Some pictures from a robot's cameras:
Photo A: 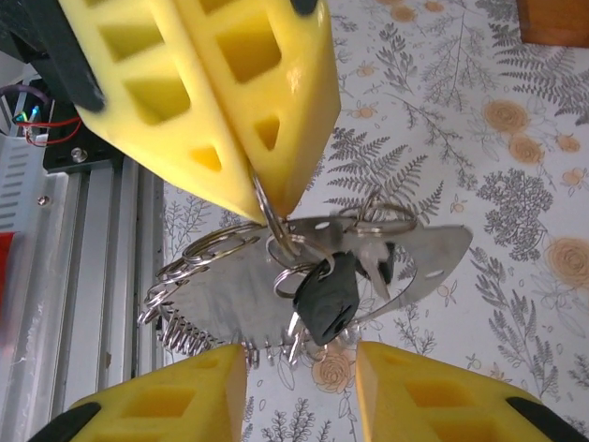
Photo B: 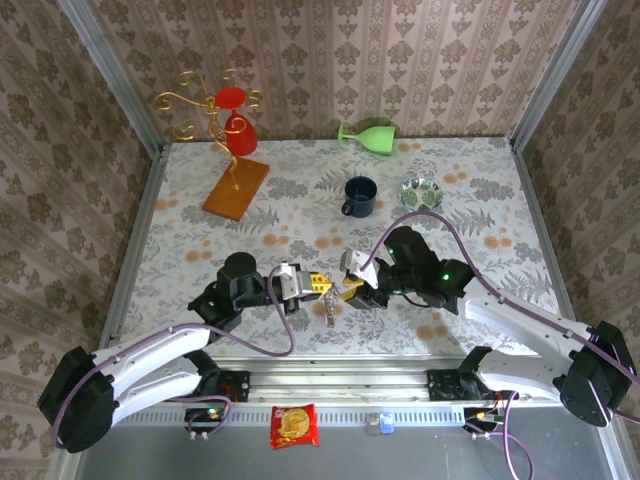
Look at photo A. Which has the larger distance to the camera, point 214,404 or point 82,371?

point 82,371

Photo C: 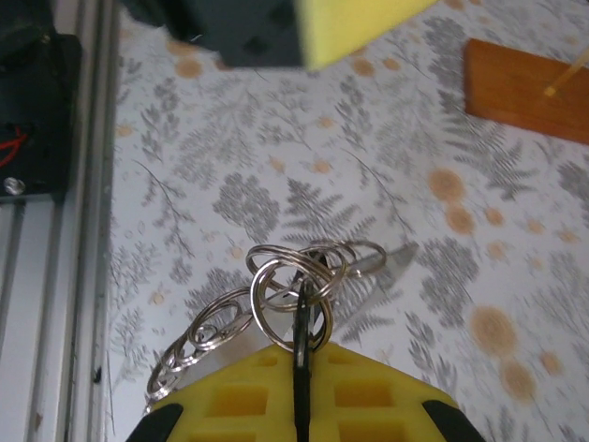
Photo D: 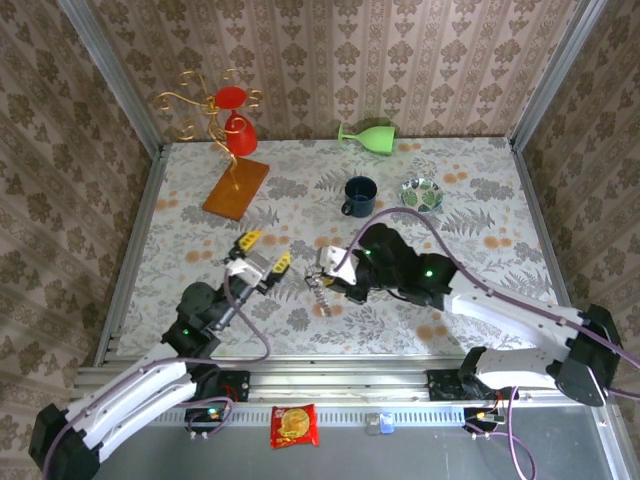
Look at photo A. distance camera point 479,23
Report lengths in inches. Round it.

16 inches

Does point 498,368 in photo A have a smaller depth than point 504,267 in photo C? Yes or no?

yes

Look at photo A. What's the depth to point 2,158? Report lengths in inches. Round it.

14 inches

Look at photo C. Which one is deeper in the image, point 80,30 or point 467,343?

point 80,30

